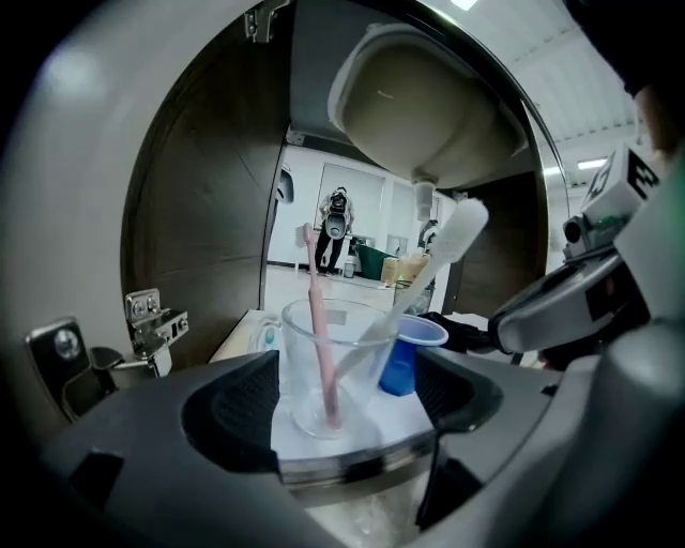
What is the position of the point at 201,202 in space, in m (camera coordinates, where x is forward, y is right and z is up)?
(0.109, -0.128, 0.062)

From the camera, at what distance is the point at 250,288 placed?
1.031 feet

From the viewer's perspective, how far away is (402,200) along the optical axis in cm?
402.3

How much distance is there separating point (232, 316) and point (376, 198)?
425.3cm

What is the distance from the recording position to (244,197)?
210mm

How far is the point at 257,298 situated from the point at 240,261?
0.172 meters

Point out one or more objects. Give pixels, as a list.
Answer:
- sink basin [428, 95]
- clear glass [339, 368]
- blue cup [412, 352]
- white toothbrush [443, 252]
- pink toothbrush [315, 305]

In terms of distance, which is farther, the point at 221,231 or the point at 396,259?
the point at 396,259

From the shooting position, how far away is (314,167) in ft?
10.914

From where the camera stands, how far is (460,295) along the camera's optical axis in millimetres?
602

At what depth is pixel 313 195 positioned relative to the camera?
341.1cm

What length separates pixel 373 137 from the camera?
0.958ft

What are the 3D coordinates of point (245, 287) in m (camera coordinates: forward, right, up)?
(0.277, -0.189, -0.028)

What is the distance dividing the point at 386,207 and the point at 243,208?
4.169 m

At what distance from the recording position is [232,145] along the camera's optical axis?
5.13 inches

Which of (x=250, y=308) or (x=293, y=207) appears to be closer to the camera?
(x=250, y=308)

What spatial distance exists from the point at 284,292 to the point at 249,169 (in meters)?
1.219

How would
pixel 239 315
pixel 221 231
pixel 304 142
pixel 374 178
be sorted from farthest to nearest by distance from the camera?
pixel 374 178 → pixel 304 142 → pixel 239 315 → pixel 221 231
